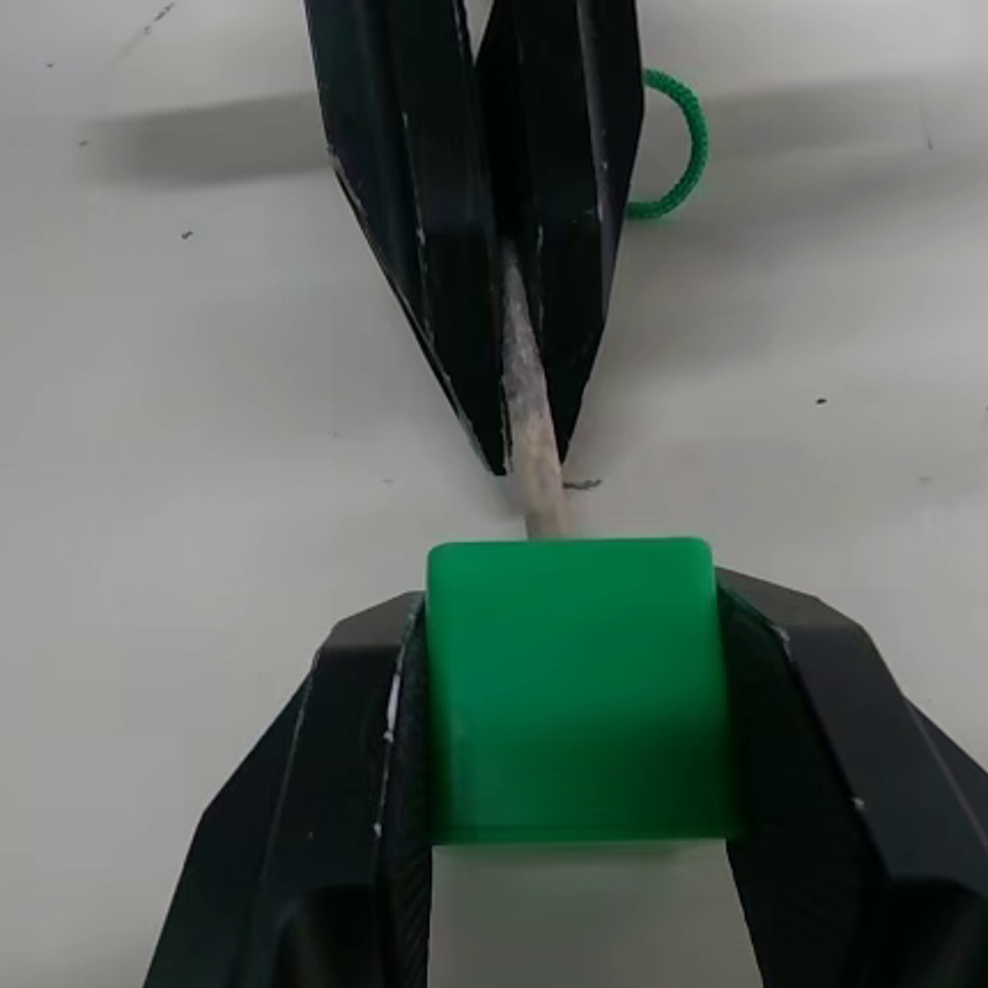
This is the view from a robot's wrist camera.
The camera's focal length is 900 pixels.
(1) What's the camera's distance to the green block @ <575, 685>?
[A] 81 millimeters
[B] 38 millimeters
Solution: [A]
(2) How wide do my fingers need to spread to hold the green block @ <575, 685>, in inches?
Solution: 1.0 inches
